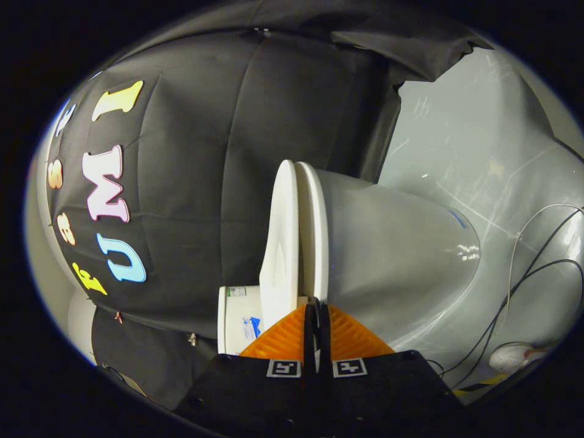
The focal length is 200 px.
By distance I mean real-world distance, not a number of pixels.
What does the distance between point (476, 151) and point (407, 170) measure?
252mm

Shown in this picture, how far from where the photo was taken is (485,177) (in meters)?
0.257

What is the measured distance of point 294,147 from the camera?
651 mm

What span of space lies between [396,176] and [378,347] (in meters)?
0.624

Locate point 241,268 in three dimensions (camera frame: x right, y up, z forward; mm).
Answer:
(-234, -252, 855)

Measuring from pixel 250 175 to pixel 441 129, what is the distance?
63.1cm

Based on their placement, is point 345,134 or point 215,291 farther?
point 215,291

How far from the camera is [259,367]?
0.060 m

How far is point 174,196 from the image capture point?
65.8 cm

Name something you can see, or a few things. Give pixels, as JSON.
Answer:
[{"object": "toilet bowl", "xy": [398, 255]}]

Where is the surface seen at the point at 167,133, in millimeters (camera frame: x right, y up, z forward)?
(-450, 344, 540)

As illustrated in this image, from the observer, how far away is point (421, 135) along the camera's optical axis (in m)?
0.458

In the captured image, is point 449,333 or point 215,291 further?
point 215,291

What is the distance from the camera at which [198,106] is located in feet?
1.697

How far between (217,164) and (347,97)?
0.537 meters

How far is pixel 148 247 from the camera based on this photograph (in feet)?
2.390

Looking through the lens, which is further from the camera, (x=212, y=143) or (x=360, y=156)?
(x=360, y=156)

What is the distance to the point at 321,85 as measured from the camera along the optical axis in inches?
21.47
